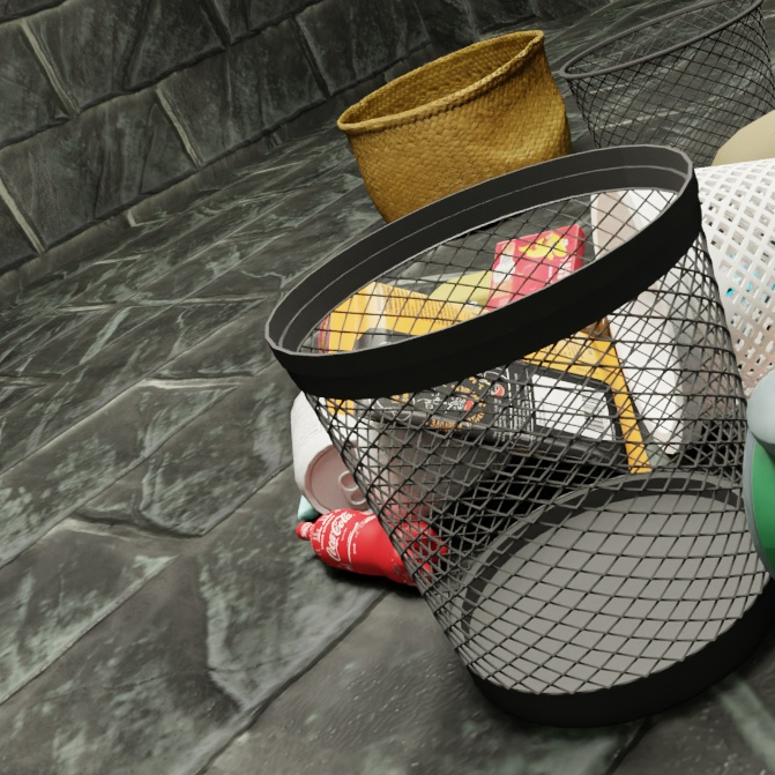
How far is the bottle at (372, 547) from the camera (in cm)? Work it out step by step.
Edge pixels: (297, 526), (446, 560)
True size ≈ 10.5 cm
Apparent size = √((446 - 297)² + (560 - 526)²) = 153 px
Focal length ≈ 1060 px
Depth = focal length × true size / apparent size = 1060 × 10.5 / 153 = 72.7 cm
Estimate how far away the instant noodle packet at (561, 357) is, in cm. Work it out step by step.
Edge pixels: (316, 332), (649, 462)
True size ≈ 24.7 cm
Apparent size = √((649 - 316)² + (462 - 332)²) = 357 px
Depth = focal length × true size / apparent size = 1060 × 24.7 / 357 = 73.3 cm
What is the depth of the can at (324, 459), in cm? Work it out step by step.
Edge pixels: (299, 393), (366, 509)
True size ≈ 10.7 cm
Apparent size = √((366 - 299)² + (509 - 393)²) = 134 px
Depth = focal length × true size / apparent size = 1060 × 10.7 / 134 = 84.6 cm
